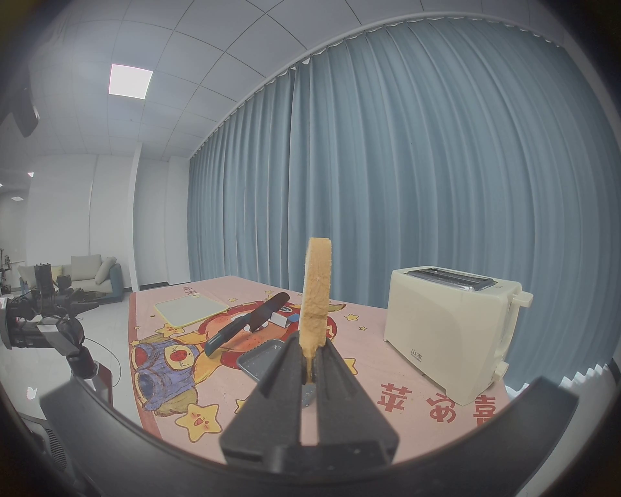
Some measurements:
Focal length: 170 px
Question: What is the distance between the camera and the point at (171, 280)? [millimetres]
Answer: 2954

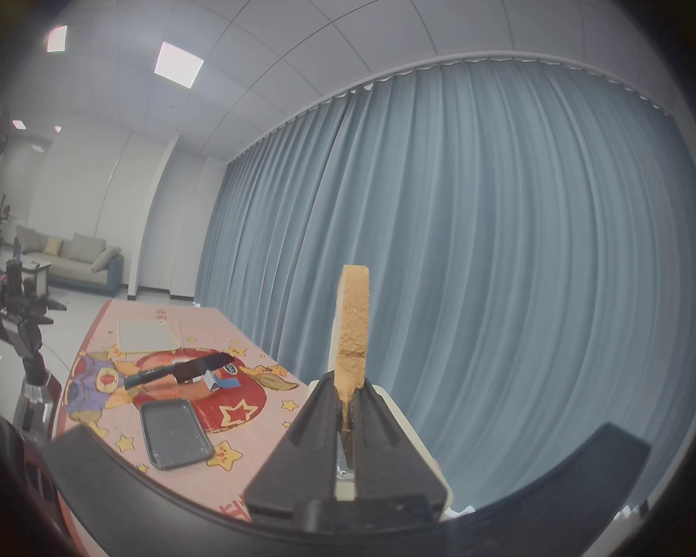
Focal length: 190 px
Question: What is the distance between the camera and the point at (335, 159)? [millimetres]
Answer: 1252

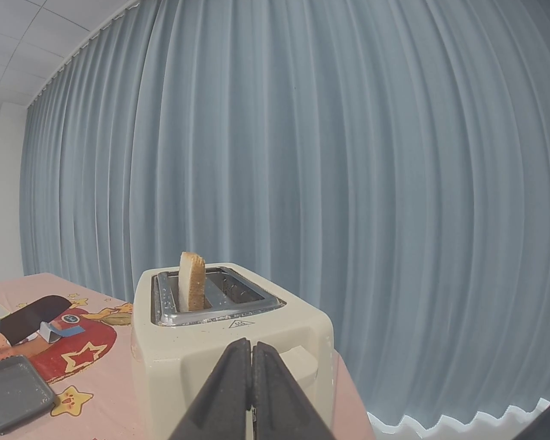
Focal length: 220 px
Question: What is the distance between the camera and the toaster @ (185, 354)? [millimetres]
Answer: 88

